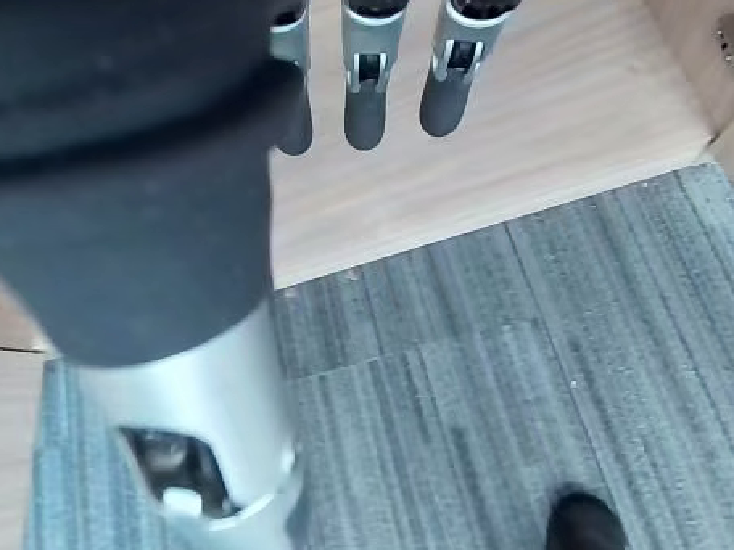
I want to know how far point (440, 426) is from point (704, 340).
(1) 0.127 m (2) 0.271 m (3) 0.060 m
(2)
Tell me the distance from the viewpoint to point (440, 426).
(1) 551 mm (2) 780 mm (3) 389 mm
(1)
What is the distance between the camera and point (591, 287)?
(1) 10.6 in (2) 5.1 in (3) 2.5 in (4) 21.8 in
(4)
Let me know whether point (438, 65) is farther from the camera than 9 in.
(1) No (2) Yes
(1)
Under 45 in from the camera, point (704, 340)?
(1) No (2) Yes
(2)
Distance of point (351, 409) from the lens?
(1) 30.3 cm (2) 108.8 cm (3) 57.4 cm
(3)
